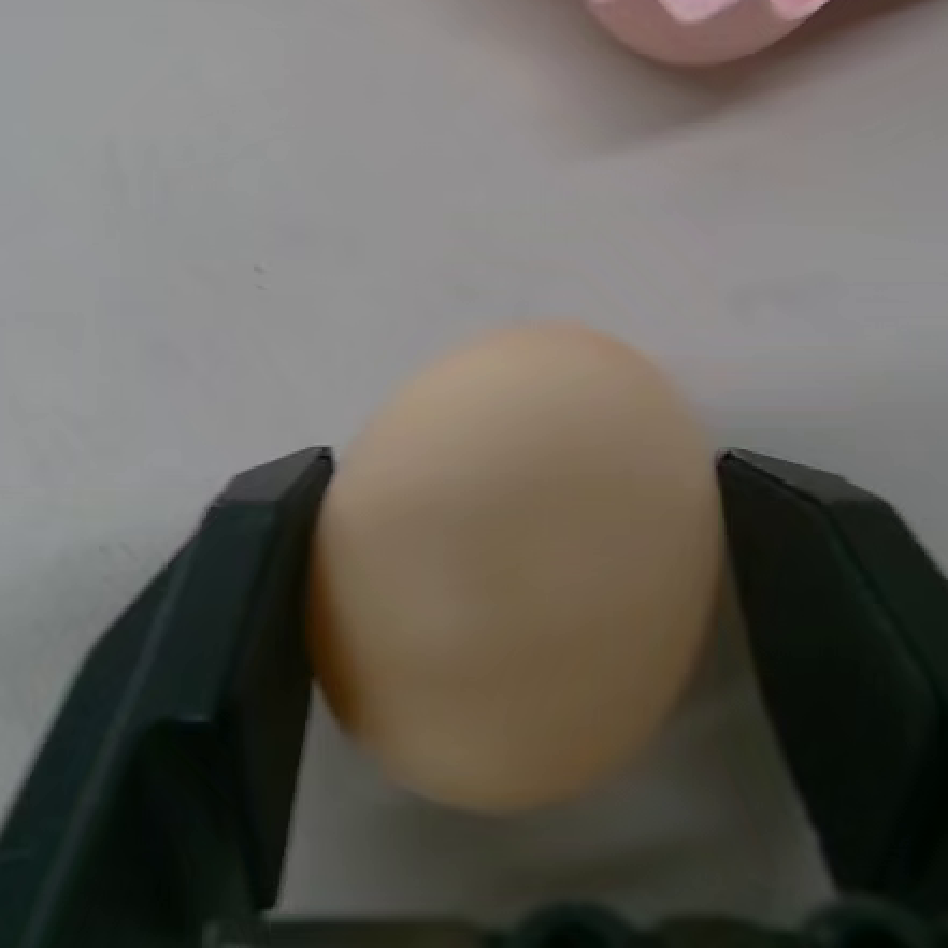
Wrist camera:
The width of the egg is 4 cm.
